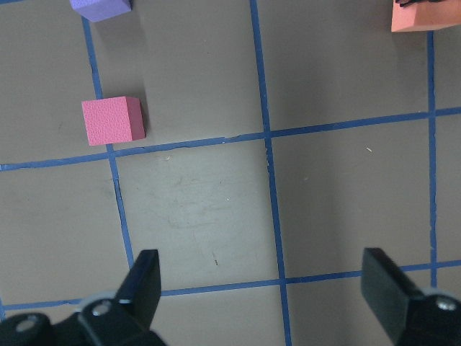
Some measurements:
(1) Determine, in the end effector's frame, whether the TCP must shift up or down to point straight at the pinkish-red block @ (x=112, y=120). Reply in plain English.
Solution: In gripper coordinates, pointing straight at the pinkish-red block @ (x=112, y=120) requires the gripper to move up.
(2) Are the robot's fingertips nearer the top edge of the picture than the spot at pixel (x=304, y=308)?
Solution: Yes.
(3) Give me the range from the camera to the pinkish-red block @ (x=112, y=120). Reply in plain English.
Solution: The estimated depth of the pinkish-red block @ (x=112, y=120) from the camera is 44.4 cm.
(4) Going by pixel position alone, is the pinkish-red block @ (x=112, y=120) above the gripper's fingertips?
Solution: Yes.
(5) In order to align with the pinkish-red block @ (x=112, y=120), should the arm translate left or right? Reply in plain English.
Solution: Relative to the end effector, the pinkish-red block @ (x=112, y=120) falls on the left.
